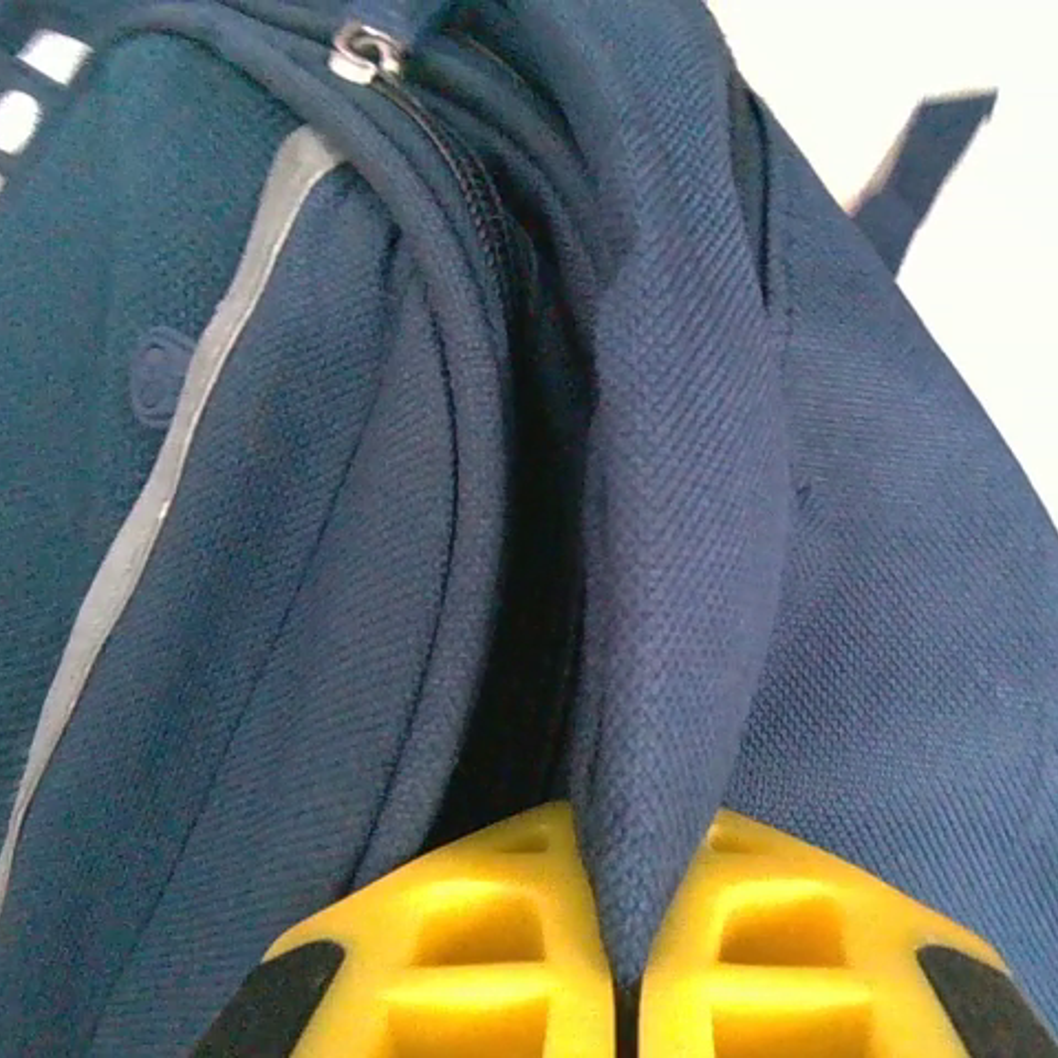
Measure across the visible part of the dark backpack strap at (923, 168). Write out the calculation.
Real span: about 1.9 cm
Edge pixels: (894, 151), (945, 182)
Apparent span = sqrt((945 - 894)^2 + (182 - 151)^2) = 60 px
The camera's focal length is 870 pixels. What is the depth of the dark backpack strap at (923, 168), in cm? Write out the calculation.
Depth = focal length * real span / apparent span = 870 * 1.9 / 60 = 27.6 cm
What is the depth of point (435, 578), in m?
0.083
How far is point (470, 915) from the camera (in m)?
0.072
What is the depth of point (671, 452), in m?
0.075
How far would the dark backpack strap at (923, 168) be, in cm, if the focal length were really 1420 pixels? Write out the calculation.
Depth = focal length * real span / apparent span = 1420 * 1.9 / 60 = 45.0 cm
